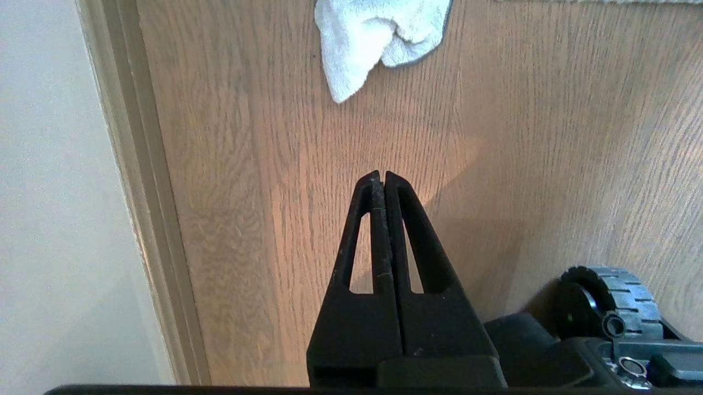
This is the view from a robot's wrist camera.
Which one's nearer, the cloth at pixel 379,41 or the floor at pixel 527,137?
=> cloth
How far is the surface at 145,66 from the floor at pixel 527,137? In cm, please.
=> 48.0
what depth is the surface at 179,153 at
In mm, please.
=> 475
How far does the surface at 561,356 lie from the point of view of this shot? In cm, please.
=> 36.9
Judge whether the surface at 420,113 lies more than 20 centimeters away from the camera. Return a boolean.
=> True
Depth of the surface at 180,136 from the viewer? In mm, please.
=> 466
